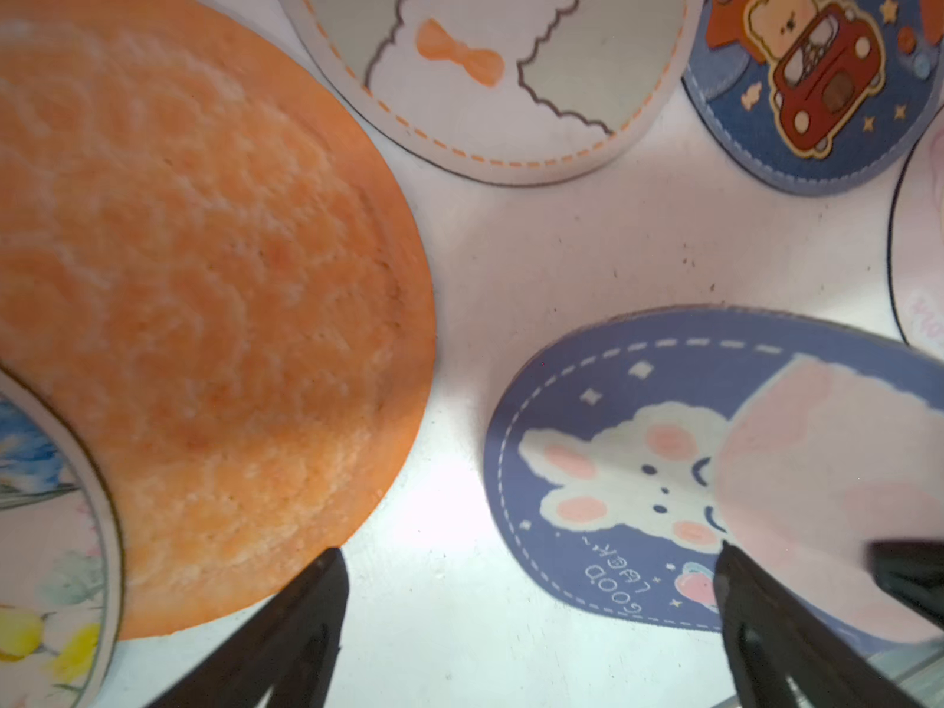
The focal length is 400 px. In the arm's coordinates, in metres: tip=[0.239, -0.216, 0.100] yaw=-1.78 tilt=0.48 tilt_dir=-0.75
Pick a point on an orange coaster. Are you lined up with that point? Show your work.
Orange coaster: pixel (173, 307)
Spot straight below the gripper: (479, 467)
Error right in the picture ≈ -0.109 m
Error up in the picture ≈ 0.062 m
Picture right, in the arm's axes = (cos(yaw), sin(yaw)) = (cos(-1.78), sin(-1.78)) = (-0.208, -0.978)
Picture up, in the arm's axes = (-sin(yaw), cos(yaw)) = (0.978, -0.208)
Move = error right × picture right + error up × picture up = -0.109 × (-0.208, -0.978) + 0.062 × (0.978, -0.208) = (0.083, 0.094) m
Goal = tip + move = (0.239, -0.216) + (0.083, 0.094) = (0.322, -0.122) m
Length of the move = √(0.083² + 0.094²) = 0.125 m
Lined up (within 0.02 m)? 0.125 ≥ 0.02, so no
